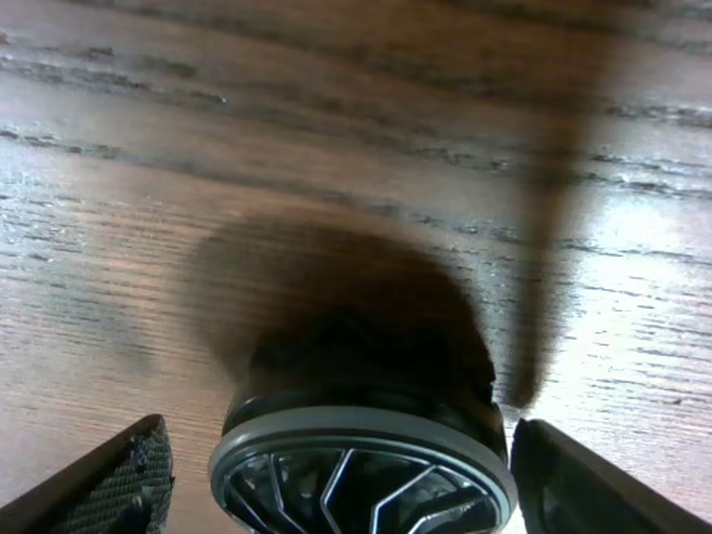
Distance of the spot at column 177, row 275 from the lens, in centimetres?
8.2 cm

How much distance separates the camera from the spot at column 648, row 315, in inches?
3.1 in

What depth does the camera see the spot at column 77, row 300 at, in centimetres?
8.9 cm

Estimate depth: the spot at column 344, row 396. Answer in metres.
0.071 m

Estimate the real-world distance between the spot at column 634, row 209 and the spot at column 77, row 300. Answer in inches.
3.7 in

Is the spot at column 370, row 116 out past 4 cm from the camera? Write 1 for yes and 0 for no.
1

